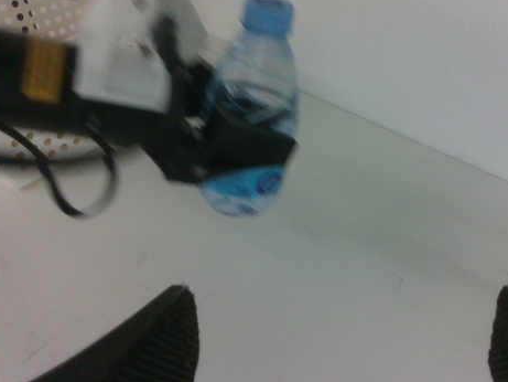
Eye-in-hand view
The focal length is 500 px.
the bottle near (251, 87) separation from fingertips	22.4 cm
